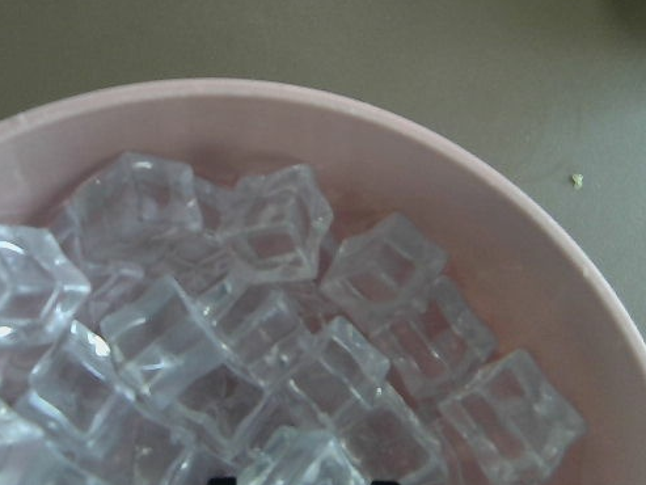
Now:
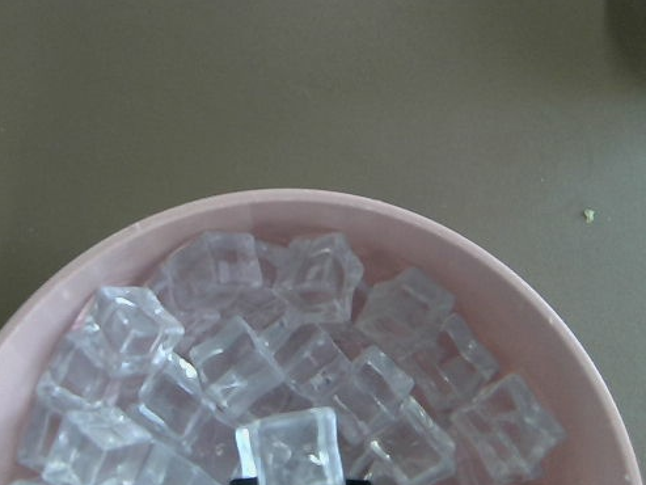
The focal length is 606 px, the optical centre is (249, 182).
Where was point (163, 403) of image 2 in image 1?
[62, 390]
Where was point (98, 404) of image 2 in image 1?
out of view
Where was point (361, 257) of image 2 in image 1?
[329, 200]
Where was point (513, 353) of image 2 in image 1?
[519, 323]
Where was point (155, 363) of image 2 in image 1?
[48, 331]
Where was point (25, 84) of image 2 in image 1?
out of view
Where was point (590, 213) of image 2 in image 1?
[578, 178]
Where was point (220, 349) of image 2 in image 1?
[142, 318]
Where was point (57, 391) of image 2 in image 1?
out of view
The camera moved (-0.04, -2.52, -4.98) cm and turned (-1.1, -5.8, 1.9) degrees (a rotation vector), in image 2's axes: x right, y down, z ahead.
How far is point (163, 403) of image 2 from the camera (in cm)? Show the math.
In image 1: (62, 390)
Lens distortion: small
Corrected for the turn = (62, 390) rotated by (1.1, 5.8, -1.9) degrees = (135, 377)
Parallax in x = 135 - 163 = -28 px
Pixels from centre = 135 - 249 = -114 px
Depth = (focal length · move right - pixels from centre · move ahead) / parallax = (606 · (-0.04) - (-114) · (-4.98)) / (-28) = (-24.24 - 567.72) / (-28) = -591.96 / (-28) = 21.1 cm
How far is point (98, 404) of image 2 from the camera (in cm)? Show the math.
In image 1: out of view, so can't triangulate
Depth by eye ≈ 20.1 cm
